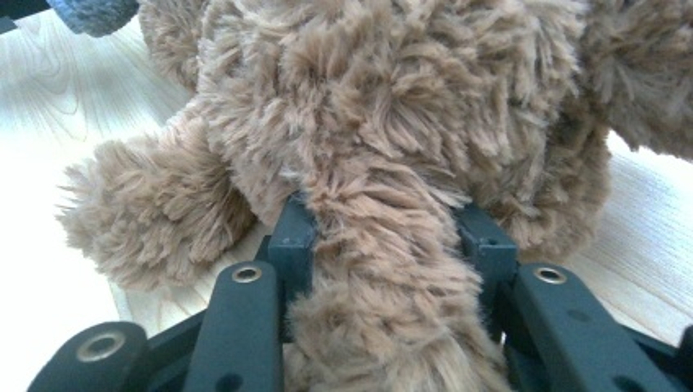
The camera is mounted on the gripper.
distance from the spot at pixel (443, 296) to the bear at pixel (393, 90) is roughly 4.4 cm
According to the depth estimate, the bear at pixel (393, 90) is 7.7 cm from the camera.
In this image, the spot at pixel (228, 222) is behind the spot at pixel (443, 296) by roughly 8.1 cm.
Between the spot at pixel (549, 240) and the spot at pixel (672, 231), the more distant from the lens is the spot at pixel (672, 231).
